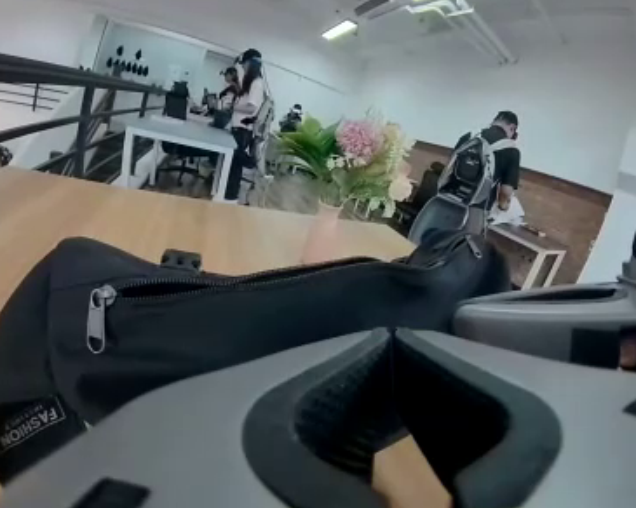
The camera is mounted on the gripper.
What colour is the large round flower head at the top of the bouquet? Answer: Pink
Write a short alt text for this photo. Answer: A gripper's view of a black zippered bag on a wooden table, with a vase of flowers and people in an office behind it.
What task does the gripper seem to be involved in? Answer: It seems to be handling a black zippered bag on a table, perhaps to open or close it or to move something in or out.
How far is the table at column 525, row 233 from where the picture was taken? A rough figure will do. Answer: Roughly 2.0 m
